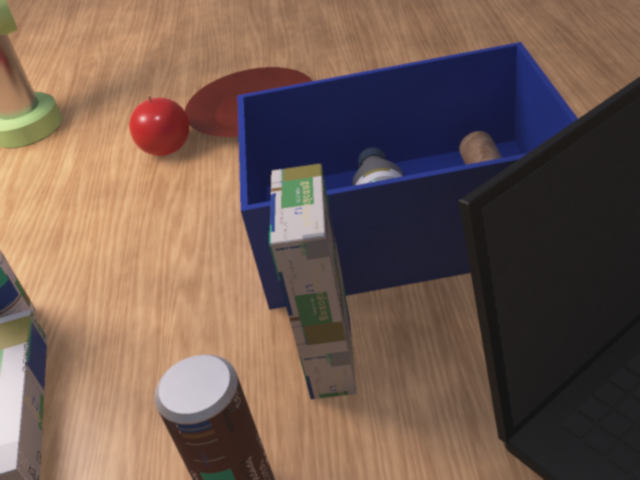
Compute the depth of the point at (x=583, y=60) in camera coordinates.
A: 629 millimeters
B: 928 millimeters
Answer: B
If I'm looking through this camera, how far away is the box located at (x=312, y=279)?
A: 725 millimeters
B: 499 millimeters
Answer: B
how far away is the box located at (x=312, y=279) from the point at (x=583, y=60)
A: 944 millimeters
B: 611 millimeters
C: 1457 millimeters
D: 2250 millimeters
Answer: B
I want to know how far the point at (x=257, y=377) is from the camera.
A: 613 millimeters
B: 354 millimeters
Answer: A
Say the depth of the point at (x=589, y=199).
A: 257 millimeters
B: 1658 millimeters
C: 478 millimeters
D: 891 millimeters
Answer: C
What's the distance to the point at (x=520, y=382) from the camera position?
A: 883 millimeters
B: 284 millimeters
C: 1555 millimeters
D: 501 millimeters
Answer: D
